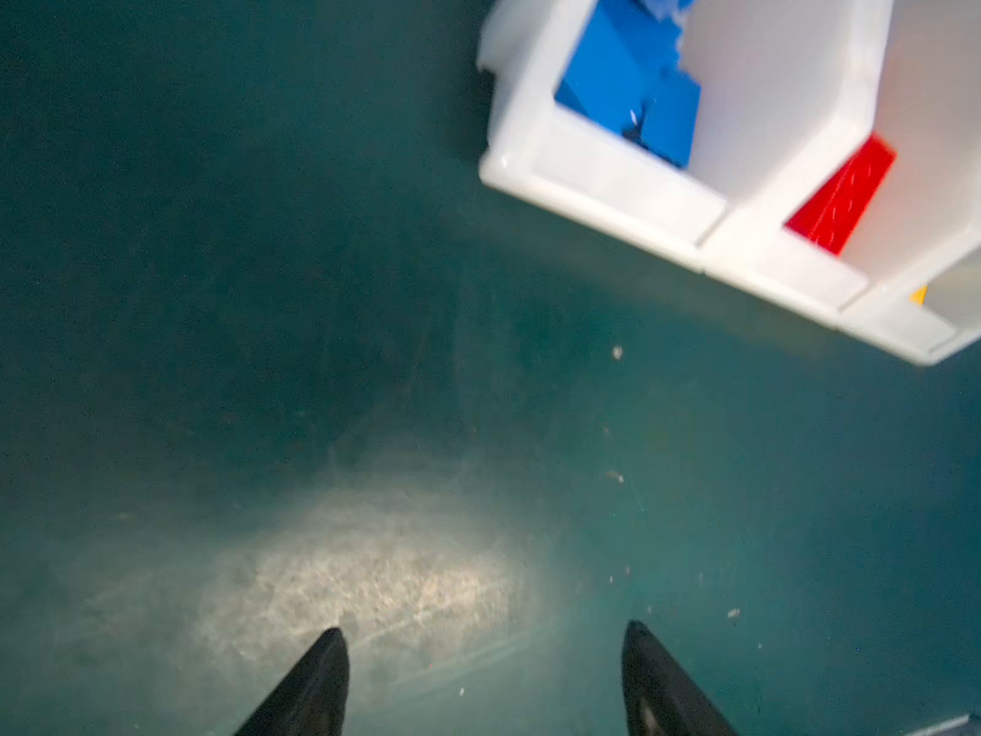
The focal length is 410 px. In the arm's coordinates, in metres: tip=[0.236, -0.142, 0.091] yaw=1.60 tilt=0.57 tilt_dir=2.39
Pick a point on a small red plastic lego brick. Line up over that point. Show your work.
Small red plastic lego brick: pixel (828, 218)
Spot straight below the gripper: (396, 510)
Error right in the image: about 0.231 m
Error up in the image: about 0.131 m
Image right, in the arm's axes = (cos(yaw), sin(yaw)) = (cos(1.60), sin(1.60)) = (-0.029, 1.000)
Image up, in the arm's axes = (-sin(yaw), cos(yaw)) = (-1.000, -0.029)
Move = error right * image right + error up * image up = 0.231 * (-0.029, 1.000) + 0.131 * (-1.000, -0.029) = (-0.138, 0.227) m
Target = tip + move = (0.236, -0.142) + (-0.138, 0.227) = (0.098, 0.085) m
Length of the move = sqrt((-0.138)^2 + 0.227^2) = 0.266 m
Lined up to begin with (within 0.02 m)? 0.266 >= 0.02, so no
